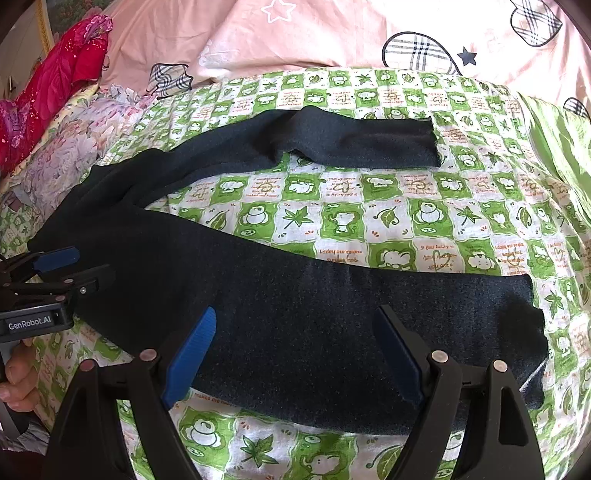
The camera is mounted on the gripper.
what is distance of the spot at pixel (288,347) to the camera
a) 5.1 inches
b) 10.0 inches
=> a) 5.1 inches
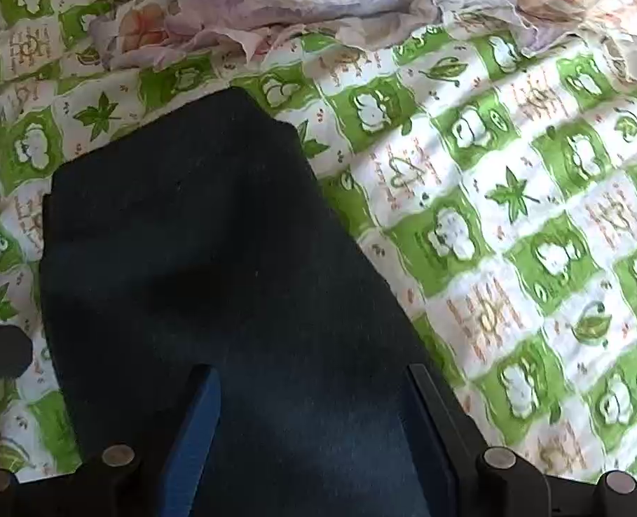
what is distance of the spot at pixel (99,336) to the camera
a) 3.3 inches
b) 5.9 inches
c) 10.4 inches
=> b) 5.9 inches
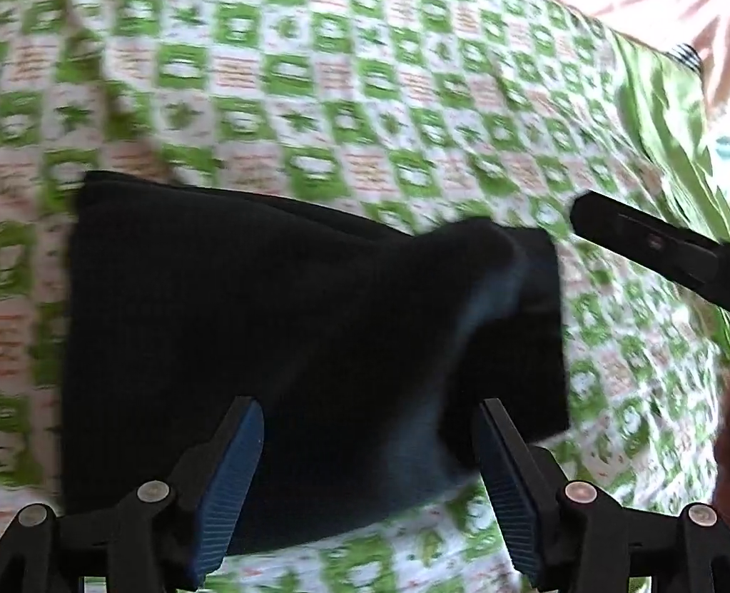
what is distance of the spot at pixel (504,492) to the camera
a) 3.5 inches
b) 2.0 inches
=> a) 3.5 inches
